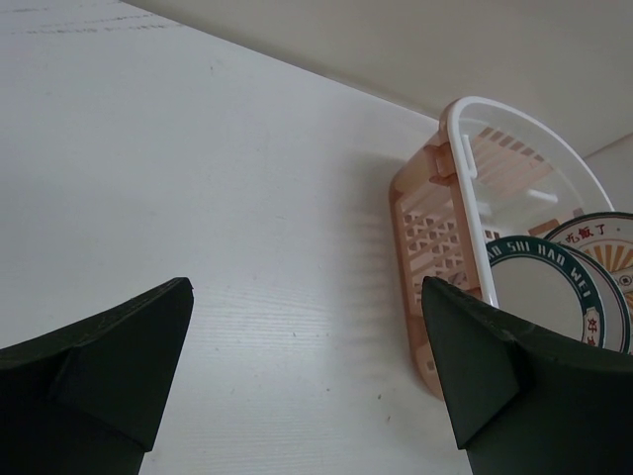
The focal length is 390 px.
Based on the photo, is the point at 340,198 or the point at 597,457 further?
the point at 340,198

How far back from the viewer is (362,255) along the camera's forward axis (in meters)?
0.53

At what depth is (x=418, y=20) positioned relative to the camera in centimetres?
55.5

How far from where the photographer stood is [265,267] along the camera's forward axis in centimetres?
45.8

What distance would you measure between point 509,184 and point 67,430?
685 mm

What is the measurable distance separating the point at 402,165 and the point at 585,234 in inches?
10.91

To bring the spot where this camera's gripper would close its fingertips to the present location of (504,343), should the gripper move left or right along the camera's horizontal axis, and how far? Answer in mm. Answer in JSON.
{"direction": "right", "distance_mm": 46}

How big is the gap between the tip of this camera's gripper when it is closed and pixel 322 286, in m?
0.34

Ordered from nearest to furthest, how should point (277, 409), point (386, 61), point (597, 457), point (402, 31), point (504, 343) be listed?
point (597, 457) → point (504, 343) → point (277, 409) → point (402, 31) → point (386, 61)

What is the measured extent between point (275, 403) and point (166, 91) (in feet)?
1.30

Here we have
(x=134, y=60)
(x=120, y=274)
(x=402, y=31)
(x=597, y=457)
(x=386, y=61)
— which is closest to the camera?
(x=597, y=457)

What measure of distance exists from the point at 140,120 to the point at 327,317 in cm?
32.3

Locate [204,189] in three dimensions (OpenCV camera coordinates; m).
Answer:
(-0.136, -0.063, 0.457)

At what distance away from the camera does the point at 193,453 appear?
35.6 cm

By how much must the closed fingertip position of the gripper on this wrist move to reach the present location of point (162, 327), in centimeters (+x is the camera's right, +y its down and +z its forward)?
(-4.4, 1.1, -2.6)

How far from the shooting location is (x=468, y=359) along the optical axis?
0.342ft

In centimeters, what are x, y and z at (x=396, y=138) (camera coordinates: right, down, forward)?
(13.1, -17.9, 65.8)

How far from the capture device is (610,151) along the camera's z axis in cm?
85.0

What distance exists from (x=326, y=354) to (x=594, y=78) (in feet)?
2.19

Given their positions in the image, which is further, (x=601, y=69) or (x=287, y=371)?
(x=601, y=69)

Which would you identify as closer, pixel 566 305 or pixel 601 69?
pixel 566 305

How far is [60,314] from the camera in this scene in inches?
13.56

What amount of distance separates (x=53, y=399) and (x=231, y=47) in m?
0.59

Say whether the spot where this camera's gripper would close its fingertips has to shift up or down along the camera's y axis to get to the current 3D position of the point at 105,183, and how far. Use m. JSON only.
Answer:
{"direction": "up", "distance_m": 0.079}

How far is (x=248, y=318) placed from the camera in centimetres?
42.6

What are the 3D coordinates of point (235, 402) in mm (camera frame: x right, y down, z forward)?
(-84, 161, 389)

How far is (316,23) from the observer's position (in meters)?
0.56
